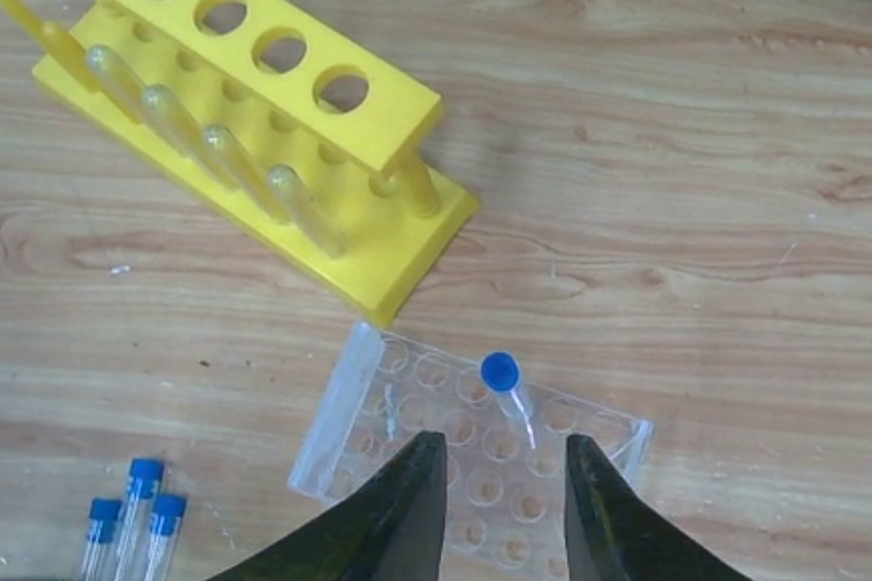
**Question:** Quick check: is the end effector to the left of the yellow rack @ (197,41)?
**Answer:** no

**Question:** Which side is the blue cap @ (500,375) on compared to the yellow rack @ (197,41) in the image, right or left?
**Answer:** right

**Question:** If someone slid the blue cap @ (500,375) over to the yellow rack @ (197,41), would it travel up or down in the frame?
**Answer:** up

